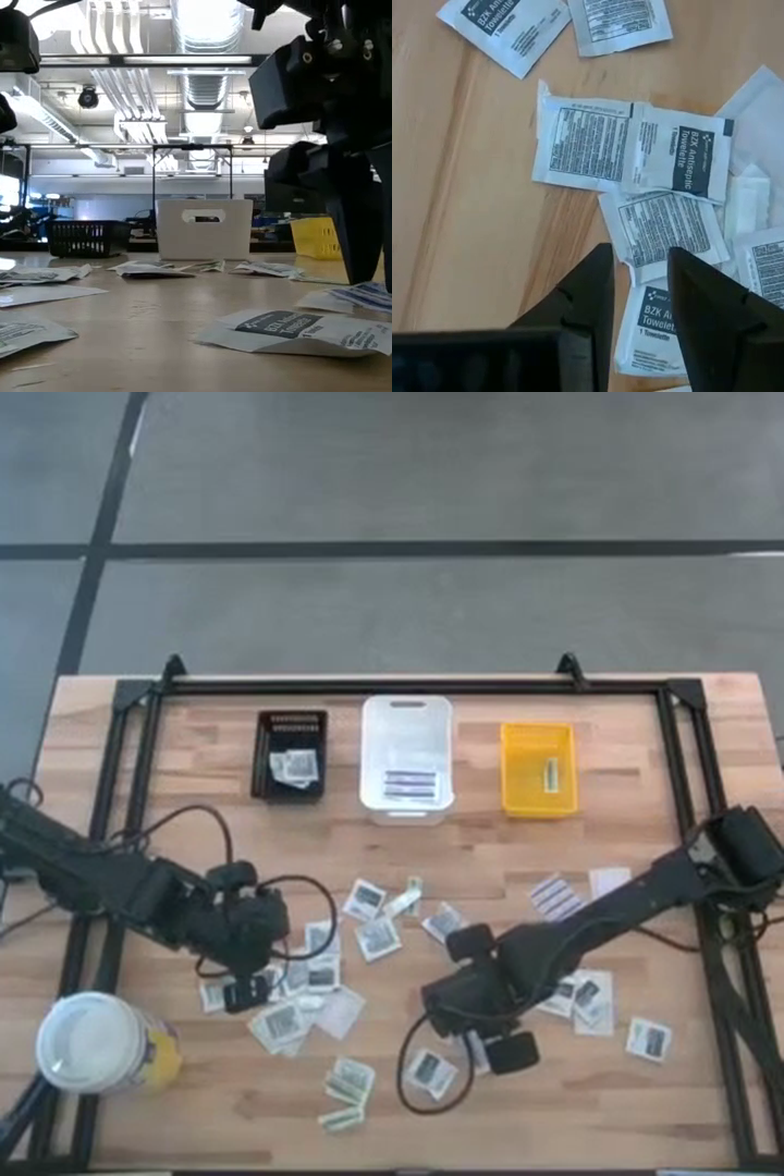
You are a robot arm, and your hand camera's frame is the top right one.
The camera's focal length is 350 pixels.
1. how much sideways and how much vertical for the gripper to target the text-printed packet seen at <585, 143>
Options: 2.5 cm to the left and 2.0 cm up | 2.5 cm to the right and 2.0 cm up
2.5 cm to the left and 2.0 cm up
2. Along the approach direction, how far is the text-printed packet seen at <585, 143> past the fingertips?
Options: 5.1 cm | 14.8 cm | 8.7 cm | 3.0 cm
8.7 cm
